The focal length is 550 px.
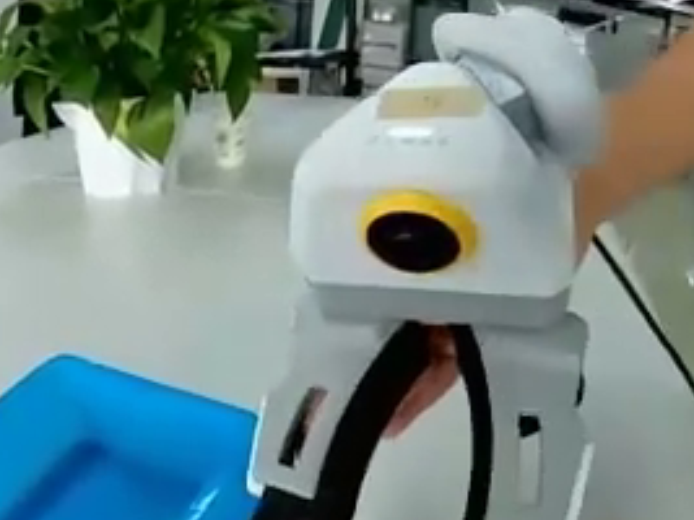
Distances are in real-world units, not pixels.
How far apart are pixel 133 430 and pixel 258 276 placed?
0.233 m

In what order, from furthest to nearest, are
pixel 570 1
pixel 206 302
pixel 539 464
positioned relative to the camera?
1. pixel 570 1
2. pixel 206 302
3. pixel 539 464

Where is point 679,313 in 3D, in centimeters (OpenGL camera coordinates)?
(145.4, -20.7, -208.0)

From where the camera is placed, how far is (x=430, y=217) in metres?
0.121

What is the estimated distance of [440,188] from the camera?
0.394 ft

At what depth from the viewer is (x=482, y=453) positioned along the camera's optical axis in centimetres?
14.1

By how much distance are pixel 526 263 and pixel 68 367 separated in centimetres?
21.5

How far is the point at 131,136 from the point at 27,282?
8.08 inches

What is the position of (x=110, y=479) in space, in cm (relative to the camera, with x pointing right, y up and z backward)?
(-11.7, -10.5, -23.5)

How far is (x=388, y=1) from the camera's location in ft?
18.392

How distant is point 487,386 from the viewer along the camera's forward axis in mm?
150

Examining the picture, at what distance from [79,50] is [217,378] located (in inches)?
16.33

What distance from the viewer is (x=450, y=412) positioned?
0.305 metres

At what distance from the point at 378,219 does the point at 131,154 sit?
0.591 meters

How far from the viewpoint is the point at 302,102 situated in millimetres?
1614

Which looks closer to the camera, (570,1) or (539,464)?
(539,464)

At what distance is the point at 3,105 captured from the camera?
2379 mm

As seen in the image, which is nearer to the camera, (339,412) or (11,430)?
(339,412)

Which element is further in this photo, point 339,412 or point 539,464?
point 339,412

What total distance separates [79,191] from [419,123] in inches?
27.19

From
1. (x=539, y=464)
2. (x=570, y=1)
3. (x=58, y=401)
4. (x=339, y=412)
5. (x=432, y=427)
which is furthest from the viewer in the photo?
(x=570, y=1)

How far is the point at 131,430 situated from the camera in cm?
24.0

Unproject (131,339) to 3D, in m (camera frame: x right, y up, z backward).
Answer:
(-0.151, -0.053, -0.360)
